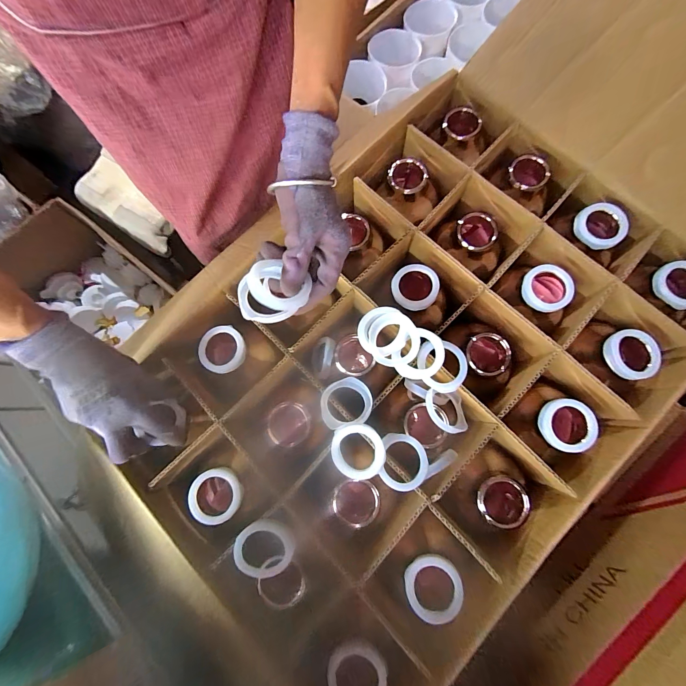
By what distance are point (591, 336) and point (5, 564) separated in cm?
73.9

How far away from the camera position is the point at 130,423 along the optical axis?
0.33 metres

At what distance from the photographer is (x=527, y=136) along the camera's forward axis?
43.4 centimetres

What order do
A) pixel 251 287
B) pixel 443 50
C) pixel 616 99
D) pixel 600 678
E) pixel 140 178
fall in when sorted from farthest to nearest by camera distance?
1. pixel 443 50
2. pixel 140 178
3. pixel 616 99
4. pixel 600 678
5. pixel 251 287

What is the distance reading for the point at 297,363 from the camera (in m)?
0.38

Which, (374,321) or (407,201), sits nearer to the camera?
(374,321)

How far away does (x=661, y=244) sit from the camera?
415 millimetres

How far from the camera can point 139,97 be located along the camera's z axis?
401 mm

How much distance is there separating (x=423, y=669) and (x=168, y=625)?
0.998 ft

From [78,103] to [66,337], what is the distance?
308mm

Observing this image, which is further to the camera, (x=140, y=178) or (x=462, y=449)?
(x=140, y=178)

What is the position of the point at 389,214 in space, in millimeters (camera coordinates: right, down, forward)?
(64, -174, 430)

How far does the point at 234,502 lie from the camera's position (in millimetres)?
351

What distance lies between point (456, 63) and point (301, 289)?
0.93 metres

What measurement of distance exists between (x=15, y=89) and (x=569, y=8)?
113.8 cm

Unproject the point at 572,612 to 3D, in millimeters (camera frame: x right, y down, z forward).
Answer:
(279, 328, 385)

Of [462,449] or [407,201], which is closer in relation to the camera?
[462,449]

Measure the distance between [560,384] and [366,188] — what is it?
36.2 centimetres

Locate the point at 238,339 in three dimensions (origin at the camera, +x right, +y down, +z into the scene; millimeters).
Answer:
(-129, -5, 390)

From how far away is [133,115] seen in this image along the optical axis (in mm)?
413

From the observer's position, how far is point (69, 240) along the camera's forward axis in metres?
0.94

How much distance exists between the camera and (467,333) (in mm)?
436

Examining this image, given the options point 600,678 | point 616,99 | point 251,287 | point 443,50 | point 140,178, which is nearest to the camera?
point 251,287
